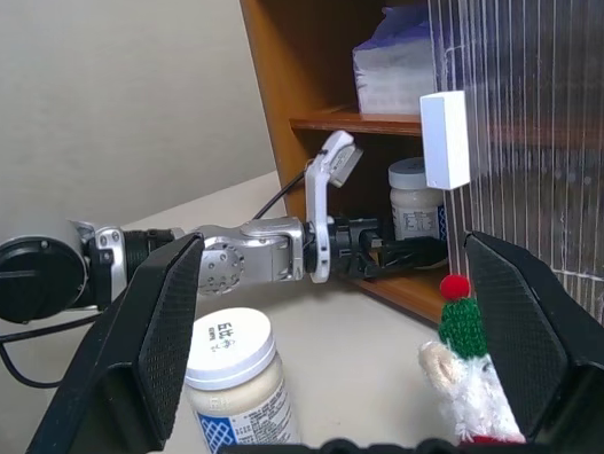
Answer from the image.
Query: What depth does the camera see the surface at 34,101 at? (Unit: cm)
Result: 85.4
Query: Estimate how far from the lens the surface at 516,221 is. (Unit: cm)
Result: 27.7
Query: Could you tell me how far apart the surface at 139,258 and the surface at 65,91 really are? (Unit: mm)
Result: 691
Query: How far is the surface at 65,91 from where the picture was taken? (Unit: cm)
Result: 87.1
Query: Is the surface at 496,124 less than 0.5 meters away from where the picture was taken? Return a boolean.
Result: True
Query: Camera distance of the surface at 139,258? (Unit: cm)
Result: 34.3
